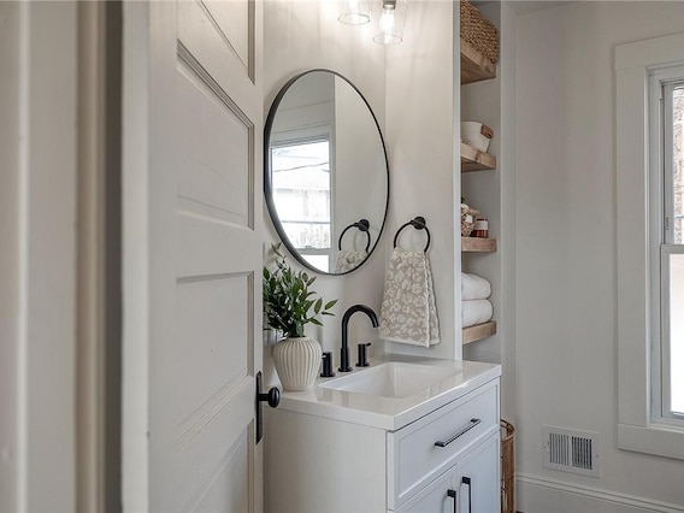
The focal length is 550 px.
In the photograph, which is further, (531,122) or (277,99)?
(531,122)

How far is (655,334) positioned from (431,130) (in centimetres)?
140

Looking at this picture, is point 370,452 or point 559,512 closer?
point 370,452

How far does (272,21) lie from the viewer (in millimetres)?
1655

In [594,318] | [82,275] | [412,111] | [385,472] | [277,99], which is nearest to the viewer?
[82,275]

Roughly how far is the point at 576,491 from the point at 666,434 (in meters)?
0.49

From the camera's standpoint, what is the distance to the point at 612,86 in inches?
100.0

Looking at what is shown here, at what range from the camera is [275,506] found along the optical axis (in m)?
1.50

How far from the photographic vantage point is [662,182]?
248 cm

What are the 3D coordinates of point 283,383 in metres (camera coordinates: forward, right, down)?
(1.53, -0.16, 0.35)

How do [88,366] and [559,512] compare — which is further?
[559,512]

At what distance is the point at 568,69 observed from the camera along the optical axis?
2.64m

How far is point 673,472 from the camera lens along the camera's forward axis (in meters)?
2.41

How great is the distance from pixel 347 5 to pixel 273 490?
1.56 m

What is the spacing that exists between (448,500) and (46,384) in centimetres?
135

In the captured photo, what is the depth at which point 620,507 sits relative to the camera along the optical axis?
248 cm

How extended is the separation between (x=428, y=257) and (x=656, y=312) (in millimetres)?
1170

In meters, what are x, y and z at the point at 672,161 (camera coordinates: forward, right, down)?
(2.47, 1.48, -0.42)

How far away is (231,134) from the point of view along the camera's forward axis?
97 centimetres

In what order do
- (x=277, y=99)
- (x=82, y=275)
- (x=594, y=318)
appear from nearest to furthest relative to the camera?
(x=82, y=275) → (x=277, y=99) → (x=594, y=318)

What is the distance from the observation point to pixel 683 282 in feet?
8.02

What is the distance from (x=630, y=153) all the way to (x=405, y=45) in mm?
1156

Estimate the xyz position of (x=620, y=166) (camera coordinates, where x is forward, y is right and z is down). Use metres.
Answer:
(2.51, 1.27, -0.41)
